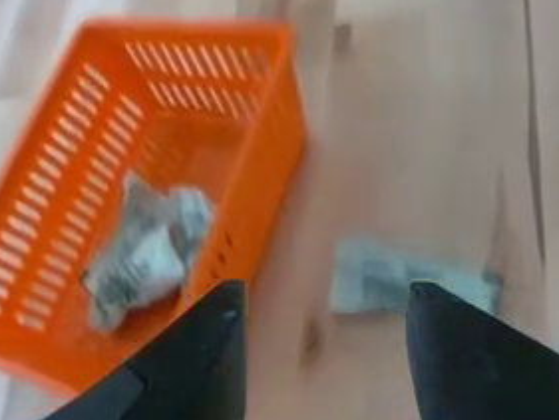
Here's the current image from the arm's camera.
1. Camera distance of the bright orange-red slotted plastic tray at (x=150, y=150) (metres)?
0.314 m
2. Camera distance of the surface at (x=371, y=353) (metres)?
0.236 m
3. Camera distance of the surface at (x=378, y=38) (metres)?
0.295 m
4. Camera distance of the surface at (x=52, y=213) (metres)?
0.283 m
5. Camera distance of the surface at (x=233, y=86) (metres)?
0.281 m
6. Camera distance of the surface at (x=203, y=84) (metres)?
0.289 m
